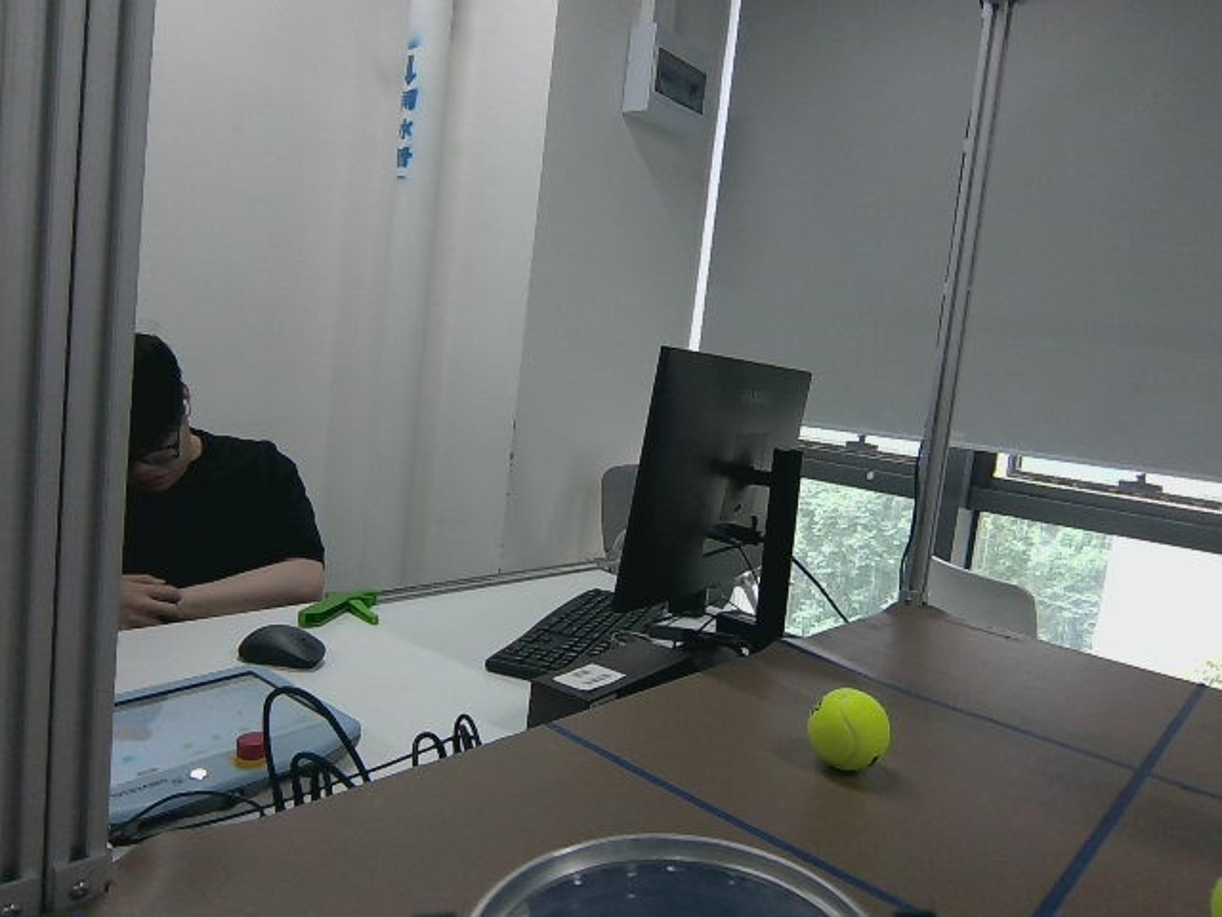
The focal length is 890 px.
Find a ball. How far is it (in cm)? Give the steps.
Position in the image: (846, 725)
Edges: (848, 688), (848, 770)
Span in pixels = 770 − 688 = 82 px
Real span ≈ 6.7 cm
Depth = focal length × real span ÷ span in pixels = 890 × 6.7 ÷ 82 = 72.7 cm
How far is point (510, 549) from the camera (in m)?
2.48
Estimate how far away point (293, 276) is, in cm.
257.8
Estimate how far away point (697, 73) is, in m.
2.73
